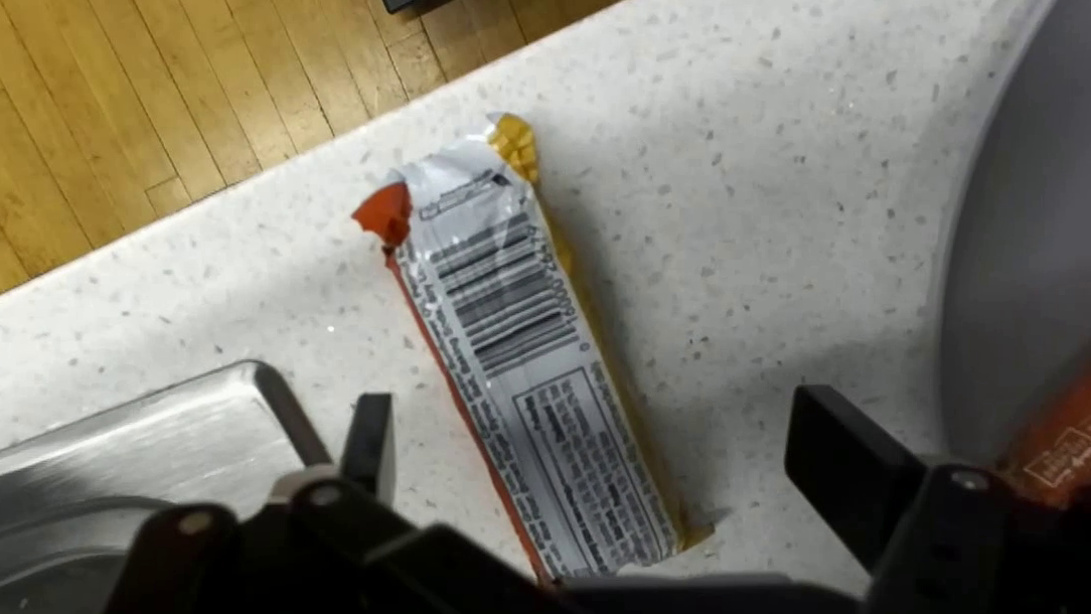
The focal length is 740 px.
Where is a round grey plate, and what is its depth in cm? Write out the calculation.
Position in the image: (1031, 244)
Opposite edges: (1007, 444), (1031, 37)
Span in pixels = √((1031 - 1007)² + (444 - 37)²) = 408 px
Real span ≈ 9.5 cm
Distance = focal length · real span / span in pixels = 740 · 9.5 / 408 = 17.2 cm
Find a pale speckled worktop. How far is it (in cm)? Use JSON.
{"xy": [739, 233], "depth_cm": 18.0}
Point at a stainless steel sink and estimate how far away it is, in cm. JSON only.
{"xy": [156, 424], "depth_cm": 21.0}
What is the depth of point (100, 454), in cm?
21.5
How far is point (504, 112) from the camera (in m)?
0.17
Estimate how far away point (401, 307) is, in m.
0.20
